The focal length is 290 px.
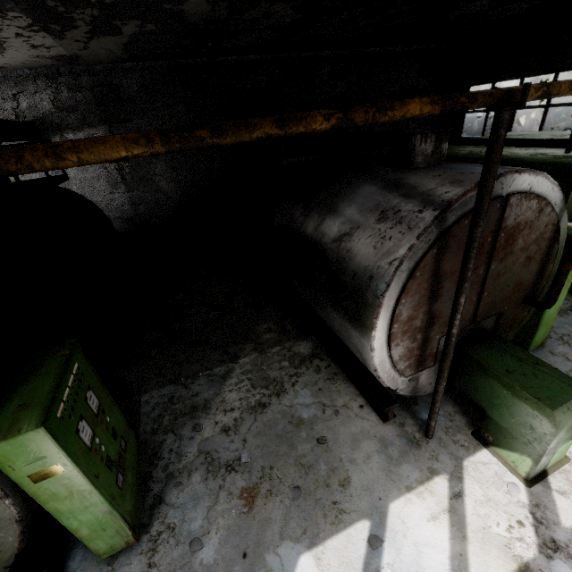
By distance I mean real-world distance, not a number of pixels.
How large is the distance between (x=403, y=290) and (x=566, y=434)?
2679mm

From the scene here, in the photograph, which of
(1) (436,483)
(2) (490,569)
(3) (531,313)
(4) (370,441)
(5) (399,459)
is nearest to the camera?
(2) (490,569)

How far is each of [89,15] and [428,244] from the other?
8.36 meters

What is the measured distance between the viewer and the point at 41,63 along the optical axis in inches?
353

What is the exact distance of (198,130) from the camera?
164 centimetres

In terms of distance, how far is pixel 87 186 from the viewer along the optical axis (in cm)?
1135

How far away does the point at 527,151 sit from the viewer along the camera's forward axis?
818 centimetres

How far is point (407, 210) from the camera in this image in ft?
11.6

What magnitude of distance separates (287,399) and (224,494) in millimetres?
1799

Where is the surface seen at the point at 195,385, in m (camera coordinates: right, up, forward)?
(-1.88, -2.07, 5.93)

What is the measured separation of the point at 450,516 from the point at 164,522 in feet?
12.4

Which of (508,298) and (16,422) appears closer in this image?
(16,422)

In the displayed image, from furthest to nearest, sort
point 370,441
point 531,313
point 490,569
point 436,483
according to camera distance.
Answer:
1. point 531,313
2. point 370,441
3. point 436,483
4. point 490,569

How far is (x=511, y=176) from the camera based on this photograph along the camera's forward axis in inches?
132

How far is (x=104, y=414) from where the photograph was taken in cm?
377

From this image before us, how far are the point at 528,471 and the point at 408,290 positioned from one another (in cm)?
296

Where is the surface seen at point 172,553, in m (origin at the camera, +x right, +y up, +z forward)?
(-1.42, -3.37, 3.60)

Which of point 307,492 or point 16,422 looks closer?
point 16,422

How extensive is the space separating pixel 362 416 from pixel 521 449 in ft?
6.99

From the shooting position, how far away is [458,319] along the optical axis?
3305mm

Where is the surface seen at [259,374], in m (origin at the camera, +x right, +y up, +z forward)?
(-0.55, -1.86, 6.00)

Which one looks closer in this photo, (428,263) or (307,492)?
(428,263)

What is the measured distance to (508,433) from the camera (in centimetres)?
391
